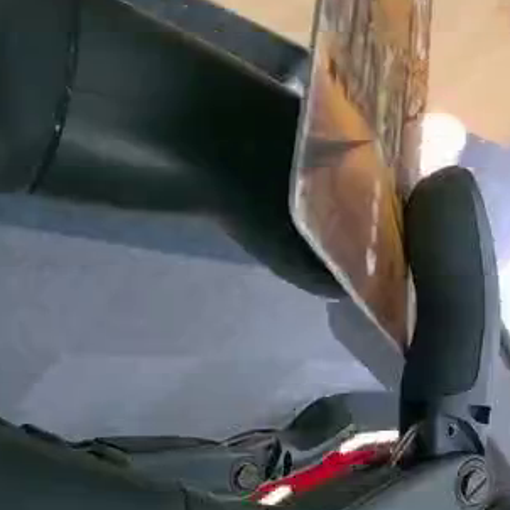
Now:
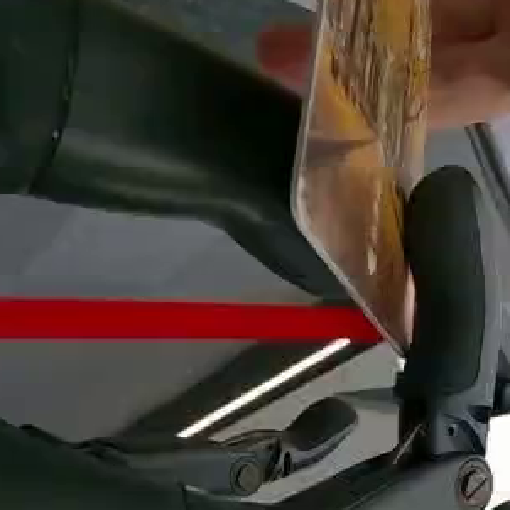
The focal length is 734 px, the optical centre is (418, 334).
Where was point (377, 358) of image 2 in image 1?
hidden
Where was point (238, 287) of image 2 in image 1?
[206, 415]
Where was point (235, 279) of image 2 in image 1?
[203, 407]
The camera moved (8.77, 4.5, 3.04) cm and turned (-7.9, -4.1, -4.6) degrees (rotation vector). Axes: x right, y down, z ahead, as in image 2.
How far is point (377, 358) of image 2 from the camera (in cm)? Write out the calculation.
Same point in image 1: hidden, so can't triangulate
Estimated depth ~ 330.9 cm
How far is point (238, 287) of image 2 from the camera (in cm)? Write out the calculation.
Same point in image 1: (206, 415)
Lens distortion: small
Corrected for the turn = (206, 415) rotated by (7.9, 4.1, 4.6) degrees = (261, 298)
Disparity in x = 261 - 238 = 23 px
Pixels from centre = 261 - 418 = -157 px
Depth = (focal length * move right - pixels from centre * move ahead) / disparity = (734 * 8.77 - (-157) * 3.04) / 23 = (6437.18 - (-477.28)) / 23 = 6914.46 / 23 = 300.6 cm
